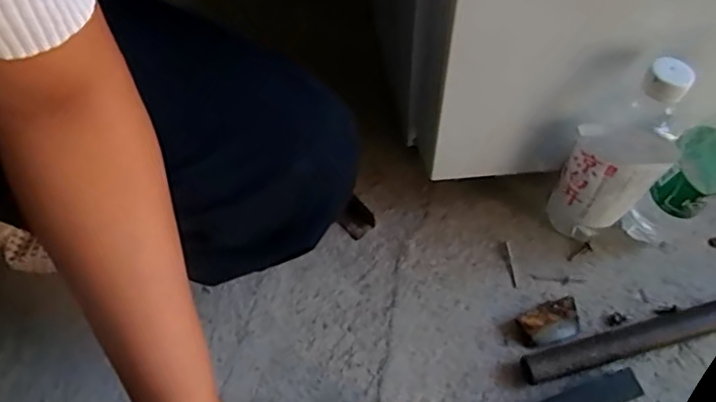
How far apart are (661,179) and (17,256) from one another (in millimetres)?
611

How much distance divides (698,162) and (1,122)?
0.502 m

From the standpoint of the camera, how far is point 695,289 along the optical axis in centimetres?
56.8

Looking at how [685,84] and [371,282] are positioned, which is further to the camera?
[371,282]

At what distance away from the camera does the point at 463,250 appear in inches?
23.63

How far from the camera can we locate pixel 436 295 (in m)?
0.574

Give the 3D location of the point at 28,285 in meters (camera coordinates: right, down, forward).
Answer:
(-0.339, 0.087, 0.596)

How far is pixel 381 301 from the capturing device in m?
0.576

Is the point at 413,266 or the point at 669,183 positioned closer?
the point at 669,183

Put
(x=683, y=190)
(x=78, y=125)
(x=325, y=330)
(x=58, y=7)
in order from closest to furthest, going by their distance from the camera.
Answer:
(x=58, y=7) < (x=78, y=125) < (x=683, y=190) < (x=325, y=330)

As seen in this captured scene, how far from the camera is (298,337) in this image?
0.563m

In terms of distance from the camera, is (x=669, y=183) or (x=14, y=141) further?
(x=669, y=183)

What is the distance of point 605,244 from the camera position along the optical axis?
59.2cm

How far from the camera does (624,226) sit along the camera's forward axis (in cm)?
59.4

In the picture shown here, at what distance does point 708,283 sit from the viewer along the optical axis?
57.0cm

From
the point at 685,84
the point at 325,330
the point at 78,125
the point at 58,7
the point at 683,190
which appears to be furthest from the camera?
the point at 325,330

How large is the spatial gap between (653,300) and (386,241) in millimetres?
267

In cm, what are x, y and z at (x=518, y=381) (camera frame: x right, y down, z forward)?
(14.6, 16.5, 52.9)

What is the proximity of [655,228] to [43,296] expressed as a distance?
0.632 metres

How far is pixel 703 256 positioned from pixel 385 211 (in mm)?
325

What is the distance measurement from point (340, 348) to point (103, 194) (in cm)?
30.8

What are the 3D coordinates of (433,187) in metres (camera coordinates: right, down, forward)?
(0.083, -0.015, 0.638)

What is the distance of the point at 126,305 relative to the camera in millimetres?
326
